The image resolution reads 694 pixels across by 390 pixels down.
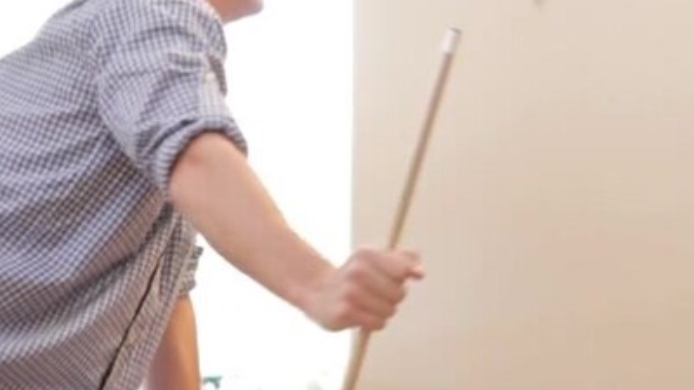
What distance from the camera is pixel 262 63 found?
5403mm

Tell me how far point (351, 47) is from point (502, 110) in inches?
16.7

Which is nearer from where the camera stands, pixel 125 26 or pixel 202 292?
pixel 125 26

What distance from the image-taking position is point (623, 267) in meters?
5.11

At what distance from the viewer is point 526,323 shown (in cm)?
515

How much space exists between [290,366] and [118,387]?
3.21m

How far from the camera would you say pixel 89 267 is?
2.07 m

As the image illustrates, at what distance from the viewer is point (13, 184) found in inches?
81.6

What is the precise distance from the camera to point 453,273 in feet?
17.0

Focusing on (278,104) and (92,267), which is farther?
(278,104)

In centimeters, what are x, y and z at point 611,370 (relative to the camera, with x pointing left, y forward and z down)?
(-65, 511, 43)

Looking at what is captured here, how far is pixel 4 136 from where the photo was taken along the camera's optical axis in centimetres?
210

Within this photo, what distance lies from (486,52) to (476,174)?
0.30 m

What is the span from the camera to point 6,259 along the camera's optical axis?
2057 mm

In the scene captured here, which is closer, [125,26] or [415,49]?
[125,26]

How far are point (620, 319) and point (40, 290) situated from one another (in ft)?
10.6

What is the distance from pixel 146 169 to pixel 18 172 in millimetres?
199

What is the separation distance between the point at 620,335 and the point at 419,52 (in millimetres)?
867

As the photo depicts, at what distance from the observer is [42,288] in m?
2.05

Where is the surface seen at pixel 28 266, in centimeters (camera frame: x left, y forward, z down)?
(31, 206, 7)

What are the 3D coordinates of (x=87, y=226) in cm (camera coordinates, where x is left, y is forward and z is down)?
(25, 206, 3)
